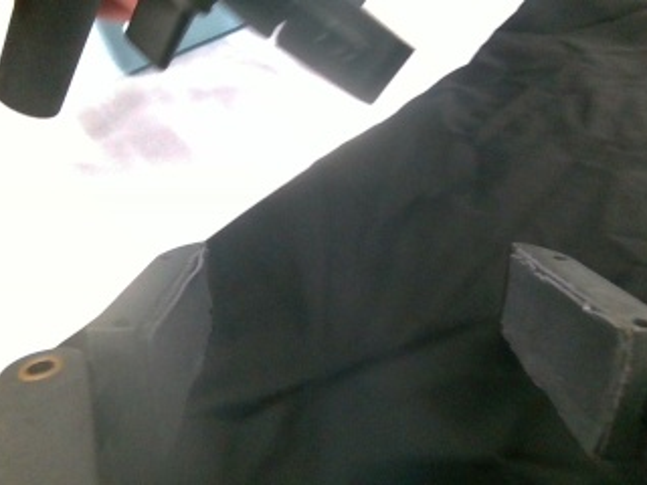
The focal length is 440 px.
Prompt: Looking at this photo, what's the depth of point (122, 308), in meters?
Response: 0.070 m.

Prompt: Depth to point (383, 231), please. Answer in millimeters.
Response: 158 mm.

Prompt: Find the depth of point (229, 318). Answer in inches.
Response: 5.6 in.

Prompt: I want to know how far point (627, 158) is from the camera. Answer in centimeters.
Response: 17.1 cm.

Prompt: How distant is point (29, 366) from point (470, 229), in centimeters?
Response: 13.5 cm.

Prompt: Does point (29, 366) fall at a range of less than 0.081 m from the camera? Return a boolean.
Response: True

